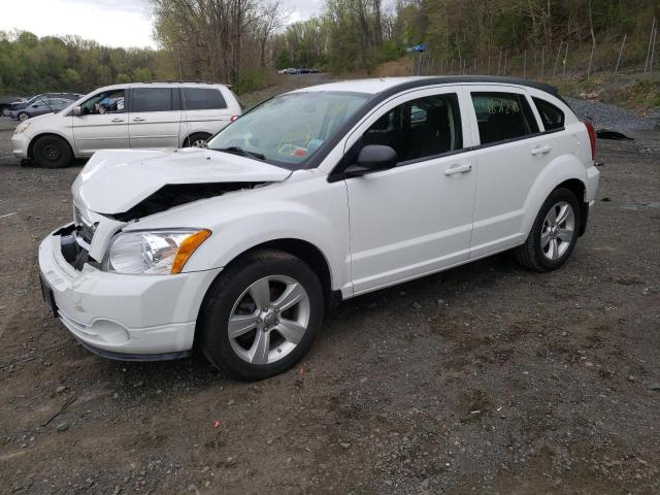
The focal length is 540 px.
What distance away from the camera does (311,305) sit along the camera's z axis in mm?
3316

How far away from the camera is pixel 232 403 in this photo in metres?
3.01

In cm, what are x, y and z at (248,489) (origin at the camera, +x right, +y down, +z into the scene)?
(-36, 107, 240)

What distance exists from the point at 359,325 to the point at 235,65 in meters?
38.5

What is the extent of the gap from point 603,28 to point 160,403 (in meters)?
40.5

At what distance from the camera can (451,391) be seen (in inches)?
122

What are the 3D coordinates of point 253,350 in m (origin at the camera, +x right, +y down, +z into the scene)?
(-0.45, 0.60, 3.14)

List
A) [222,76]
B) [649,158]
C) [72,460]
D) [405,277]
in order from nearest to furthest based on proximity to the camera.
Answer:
[72,460] → [405,277] → [649,158] → [222,76]

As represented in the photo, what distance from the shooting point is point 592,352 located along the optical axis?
3.51 metres

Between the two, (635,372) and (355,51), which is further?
(355,51)

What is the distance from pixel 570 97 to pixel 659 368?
70.3 feet

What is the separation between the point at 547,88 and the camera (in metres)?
4.84

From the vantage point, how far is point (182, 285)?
9.15ft

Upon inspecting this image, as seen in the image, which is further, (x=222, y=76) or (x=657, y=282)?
(x=222, y=76)

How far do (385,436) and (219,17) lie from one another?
38.7m

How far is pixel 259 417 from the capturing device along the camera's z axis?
9.52 feet

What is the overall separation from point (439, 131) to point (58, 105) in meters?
25.7

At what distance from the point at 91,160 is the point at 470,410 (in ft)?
10.1

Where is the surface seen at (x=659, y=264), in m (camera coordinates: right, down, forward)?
(3.08, 0.16, 5.05)

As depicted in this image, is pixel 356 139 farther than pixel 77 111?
No

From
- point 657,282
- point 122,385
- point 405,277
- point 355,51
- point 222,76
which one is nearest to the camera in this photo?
point 122,385

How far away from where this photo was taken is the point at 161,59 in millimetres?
51719

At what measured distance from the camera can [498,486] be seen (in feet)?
7.86
